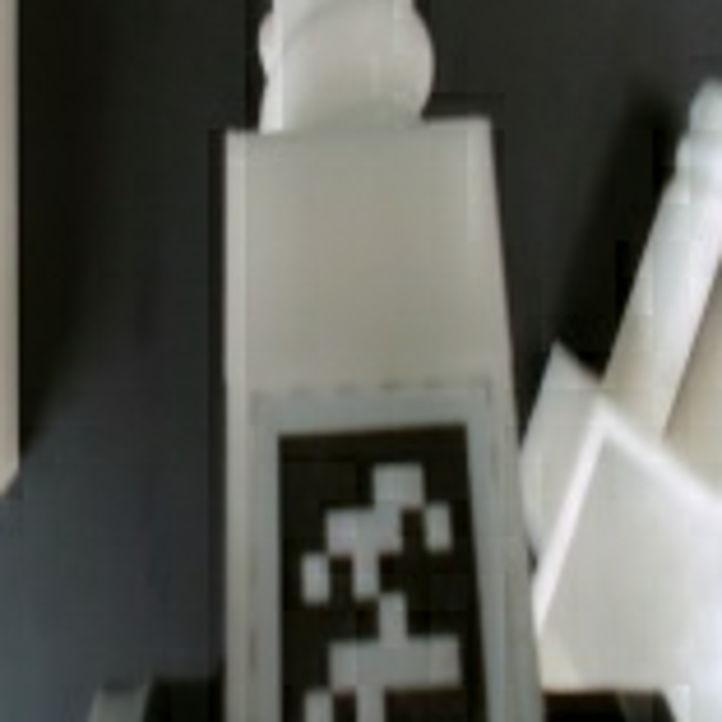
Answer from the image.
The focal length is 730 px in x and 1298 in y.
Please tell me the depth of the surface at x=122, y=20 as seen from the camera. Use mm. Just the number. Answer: 175
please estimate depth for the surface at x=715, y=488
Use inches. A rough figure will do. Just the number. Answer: 7
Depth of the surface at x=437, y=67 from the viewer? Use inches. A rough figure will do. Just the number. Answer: 7
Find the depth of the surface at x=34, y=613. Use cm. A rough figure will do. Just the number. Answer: 19
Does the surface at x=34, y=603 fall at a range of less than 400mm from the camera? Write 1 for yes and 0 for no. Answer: 1
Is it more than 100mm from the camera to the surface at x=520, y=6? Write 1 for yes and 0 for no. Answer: 1
